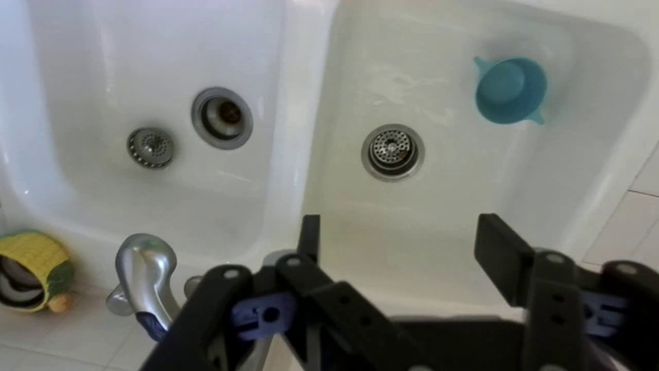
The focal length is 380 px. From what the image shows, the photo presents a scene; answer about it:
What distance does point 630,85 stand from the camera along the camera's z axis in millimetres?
448

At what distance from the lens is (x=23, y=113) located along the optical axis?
54.6 cm

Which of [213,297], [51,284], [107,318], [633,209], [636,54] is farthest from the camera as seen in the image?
[633,209]

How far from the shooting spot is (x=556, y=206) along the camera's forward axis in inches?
22.84

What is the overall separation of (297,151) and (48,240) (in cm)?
41.4

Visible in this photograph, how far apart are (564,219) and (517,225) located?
107 millimetres

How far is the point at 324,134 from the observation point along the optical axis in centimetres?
62.6

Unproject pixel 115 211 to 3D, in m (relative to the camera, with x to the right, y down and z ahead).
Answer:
(-0.370, 0.040, 0.648)

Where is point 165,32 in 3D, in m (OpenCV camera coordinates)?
(-0.274, -0.257, 0.625)

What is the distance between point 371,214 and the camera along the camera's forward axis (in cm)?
73.6

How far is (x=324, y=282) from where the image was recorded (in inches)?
4.29

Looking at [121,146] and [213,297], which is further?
[121,146]

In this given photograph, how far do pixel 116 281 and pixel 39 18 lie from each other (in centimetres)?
40.8

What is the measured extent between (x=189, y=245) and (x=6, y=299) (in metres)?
0.276

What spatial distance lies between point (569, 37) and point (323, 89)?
35.0 cm

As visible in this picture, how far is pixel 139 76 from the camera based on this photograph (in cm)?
66.4

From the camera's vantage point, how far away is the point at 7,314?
577 mm

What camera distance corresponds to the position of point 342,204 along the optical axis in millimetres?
734

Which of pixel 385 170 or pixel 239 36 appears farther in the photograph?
pixel 385 170

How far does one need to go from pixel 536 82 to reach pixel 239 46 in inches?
18.32

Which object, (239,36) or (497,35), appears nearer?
(497,35)

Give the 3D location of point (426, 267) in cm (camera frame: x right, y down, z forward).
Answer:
(17.2, 14.4, 68.2)

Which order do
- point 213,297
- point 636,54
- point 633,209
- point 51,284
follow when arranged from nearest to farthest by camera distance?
1. point 213,297
2. point 636,54
3. point 51,284
4. point 633,209
